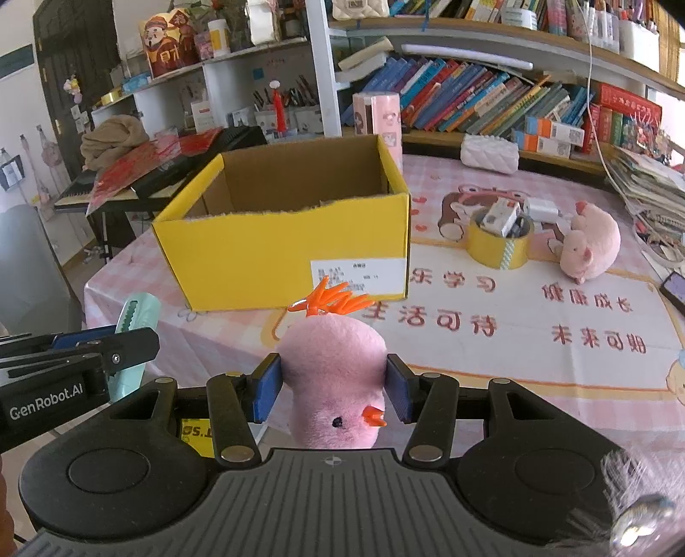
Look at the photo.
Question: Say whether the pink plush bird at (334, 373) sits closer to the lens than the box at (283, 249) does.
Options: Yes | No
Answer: Yes

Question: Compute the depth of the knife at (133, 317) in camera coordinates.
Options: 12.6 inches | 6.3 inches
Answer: 6.3 inches

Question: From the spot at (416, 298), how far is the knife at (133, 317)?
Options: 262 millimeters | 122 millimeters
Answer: 262 millimeters

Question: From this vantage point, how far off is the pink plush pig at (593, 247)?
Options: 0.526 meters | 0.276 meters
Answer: 0.276 meters

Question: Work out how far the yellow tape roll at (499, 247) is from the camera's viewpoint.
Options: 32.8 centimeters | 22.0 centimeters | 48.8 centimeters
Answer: 32.8 centimeters

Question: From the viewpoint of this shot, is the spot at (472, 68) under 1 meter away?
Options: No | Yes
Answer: Yes

